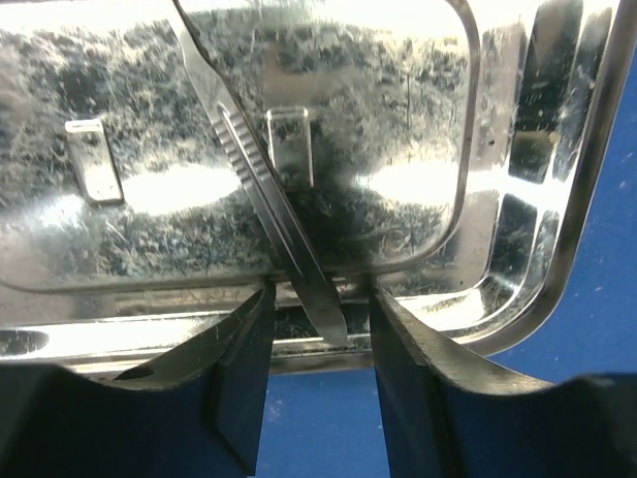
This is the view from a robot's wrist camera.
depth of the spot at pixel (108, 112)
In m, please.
0.118 meters.
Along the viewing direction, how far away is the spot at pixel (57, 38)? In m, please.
It's about 0.109 meters away.
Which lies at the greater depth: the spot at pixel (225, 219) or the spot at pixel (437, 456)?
The spot at pixel (225, 219) is further away.
